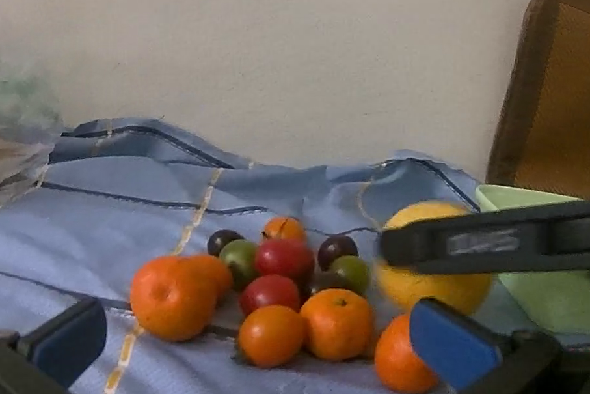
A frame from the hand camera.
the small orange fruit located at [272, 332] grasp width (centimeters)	3
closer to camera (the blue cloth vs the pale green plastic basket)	pale green plastic basket
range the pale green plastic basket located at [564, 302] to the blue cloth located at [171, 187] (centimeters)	31
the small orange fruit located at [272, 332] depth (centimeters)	21
